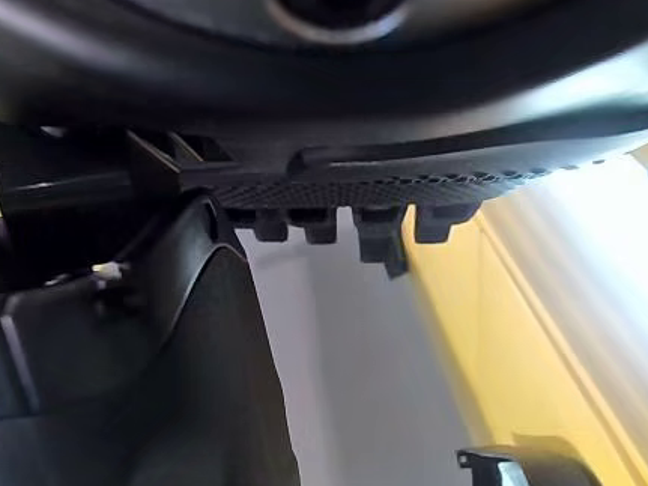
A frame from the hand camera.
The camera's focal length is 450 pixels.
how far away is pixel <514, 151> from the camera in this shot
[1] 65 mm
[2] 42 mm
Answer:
[1] 65 mm
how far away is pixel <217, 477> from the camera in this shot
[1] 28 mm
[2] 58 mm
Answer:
[2] 58 mm
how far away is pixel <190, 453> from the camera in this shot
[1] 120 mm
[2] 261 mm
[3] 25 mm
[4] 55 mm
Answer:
[4] 55 mm
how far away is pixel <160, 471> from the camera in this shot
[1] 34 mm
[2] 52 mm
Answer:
[2] 52 mm
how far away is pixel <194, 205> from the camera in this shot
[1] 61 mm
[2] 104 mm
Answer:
[1] 61 mm
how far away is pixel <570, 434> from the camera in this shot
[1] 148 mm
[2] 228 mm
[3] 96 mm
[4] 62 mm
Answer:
[2] 228 mm
